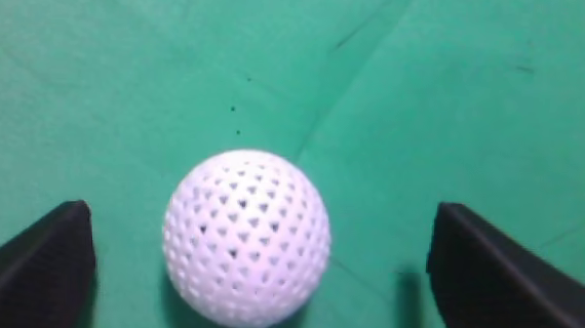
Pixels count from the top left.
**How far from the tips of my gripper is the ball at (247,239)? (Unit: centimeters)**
1.5 cm

